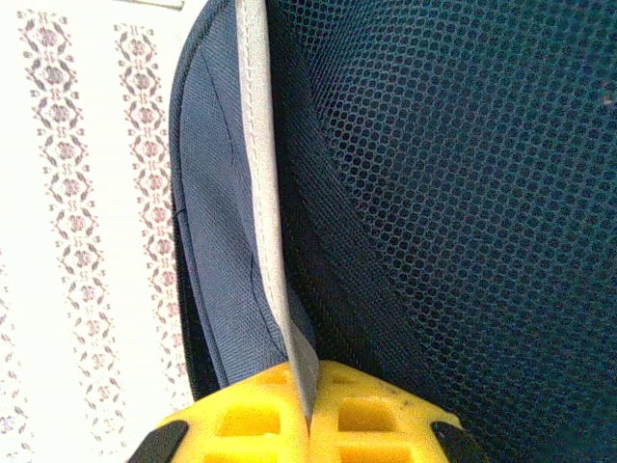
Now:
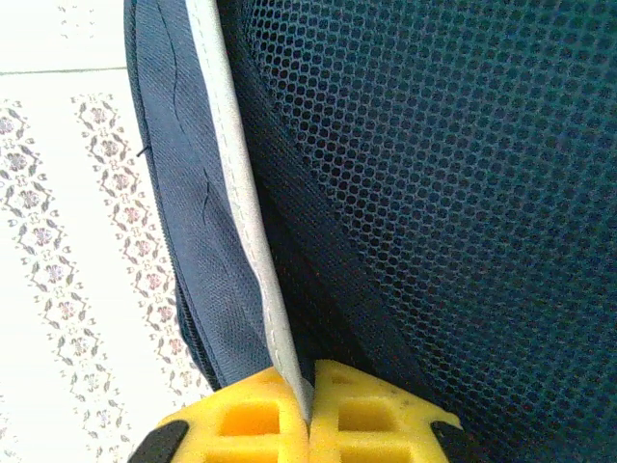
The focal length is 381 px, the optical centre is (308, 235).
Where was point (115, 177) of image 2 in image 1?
[142, 110]
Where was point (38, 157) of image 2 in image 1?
[74, 75]
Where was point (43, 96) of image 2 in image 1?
[89, 18]
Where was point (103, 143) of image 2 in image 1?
[137, 75]
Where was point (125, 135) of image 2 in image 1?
[158, 72]
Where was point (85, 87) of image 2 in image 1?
[130, 19]
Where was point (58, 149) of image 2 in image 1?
[94, 72]
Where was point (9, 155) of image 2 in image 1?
[48, 68]
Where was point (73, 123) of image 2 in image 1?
[112, 50]
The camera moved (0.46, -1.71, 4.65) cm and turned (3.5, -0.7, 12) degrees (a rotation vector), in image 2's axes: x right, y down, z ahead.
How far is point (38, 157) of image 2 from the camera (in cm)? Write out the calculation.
Match in image 1: (74, 75)
Lens distortion: small
Corrected for the turn = (74, 75) rotated by (-3.5, 0.7, -12) degrees = (60, 152)
Shift in x = 60 - 38 = 22 px
Pixels from centre = 60 - 308 = -248 px
Depth = (focal length * move right - pixels from centre * move ahead) / shift = (381 * 0.46 - (-248) * 4.65) / 22 = (175.26 - (-1153.2)) / 22 = 1328.46 / 22 = 60.4 cm
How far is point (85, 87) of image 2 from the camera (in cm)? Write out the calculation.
Match in image 1: (130, 19)
Lens distortion: small
Corrected for the turn = (130, 19) rotated by (-3.5, 0.7, -12) degrees = (103, 89)
Shift in x = 103 - 85 = 18 px
Pixels from centre = 103 - 308 = -205 px
Depth = (focal length * move right - pixels from centre * move ahead) / shift = (381 * 0.46 - (-205) * 4.65) / 18 = (175.26 - (-953.25)) / 18 = 1128.51 / 18 = 62.7 cm
